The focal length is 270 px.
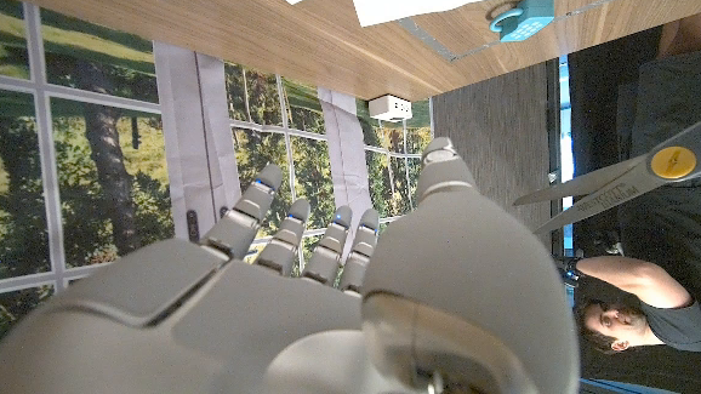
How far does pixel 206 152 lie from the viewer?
43.7 centimetres

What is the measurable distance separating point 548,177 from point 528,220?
0.884 feet

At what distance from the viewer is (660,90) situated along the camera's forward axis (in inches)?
37.67

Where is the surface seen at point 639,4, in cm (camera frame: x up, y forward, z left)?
(29.5, 46.8, -48.2)

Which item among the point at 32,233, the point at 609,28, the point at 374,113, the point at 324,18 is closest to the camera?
the point at 32,233

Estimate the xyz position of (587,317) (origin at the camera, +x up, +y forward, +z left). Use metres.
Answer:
(-0.610, 1.439, -1.298)

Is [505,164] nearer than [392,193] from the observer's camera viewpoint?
No

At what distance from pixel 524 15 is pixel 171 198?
1.888 ft

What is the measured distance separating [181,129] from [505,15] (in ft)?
1.689

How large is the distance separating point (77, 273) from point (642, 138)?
1.559 m

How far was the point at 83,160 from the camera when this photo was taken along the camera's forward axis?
0.333 m

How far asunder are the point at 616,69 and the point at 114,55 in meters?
1.874

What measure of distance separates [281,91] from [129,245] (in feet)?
1.215

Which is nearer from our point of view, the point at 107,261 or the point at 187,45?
the point at 107,261

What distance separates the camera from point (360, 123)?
77.8 centimetres

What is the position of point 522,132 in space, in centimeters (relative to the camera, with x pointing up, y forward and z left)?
(37.3, 174.5, -109.5)

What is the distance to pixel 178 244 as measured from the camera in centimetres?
7.3

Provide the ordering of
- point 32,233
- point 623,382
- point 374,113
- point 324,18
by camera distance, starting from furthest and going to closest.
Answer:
point 623,382 → point 374,113 → point 324,18 → point 32,233

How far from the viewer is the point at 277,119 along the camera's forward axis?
548mm

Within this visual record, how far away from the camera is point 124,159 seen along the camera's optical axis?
1.186 feet

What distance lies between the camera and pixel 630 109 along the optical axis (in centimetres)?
115.2

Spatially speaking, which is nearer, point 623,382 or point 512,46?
point 512,46

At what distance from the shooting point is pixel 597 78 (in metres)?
1.370
